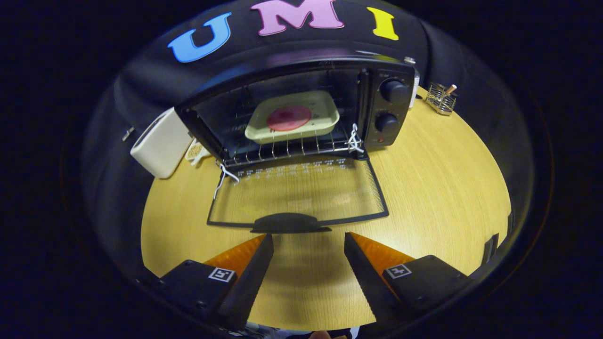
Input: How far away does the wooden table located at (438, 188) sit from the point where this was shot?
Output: About 209 mm from the camera.
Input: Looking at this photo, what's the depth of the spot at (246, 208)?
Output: Somewhere near 256 mm.
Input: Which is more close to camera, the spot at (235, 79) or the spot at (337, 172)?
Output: The spot at (235, 79) sits closer.
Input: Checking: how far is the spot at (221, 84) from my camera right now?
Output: Around 131 mm.
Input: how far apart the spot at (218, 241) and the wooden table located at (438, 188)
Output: Just about 424 mm.
